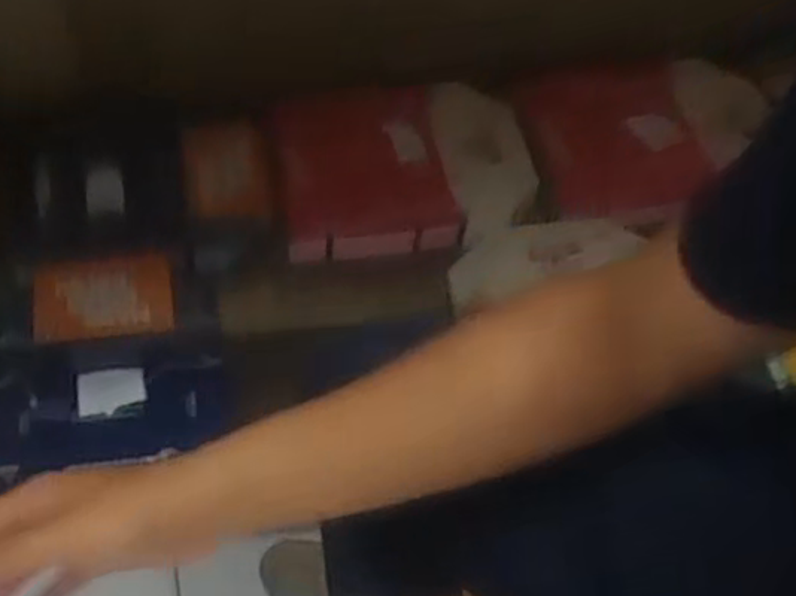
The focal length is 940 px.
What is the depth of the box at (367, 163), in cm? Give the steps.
Edges: (281, 193), (445, 171)
Actual size ≈ 23.4 cm
Apparent size = sqrt((445 - 281)^2 + (193 - 171)^2) = 165 px
Depth = focal length * actual size / apparent size = 940 * 23.4 / 165 = 133.3 cm
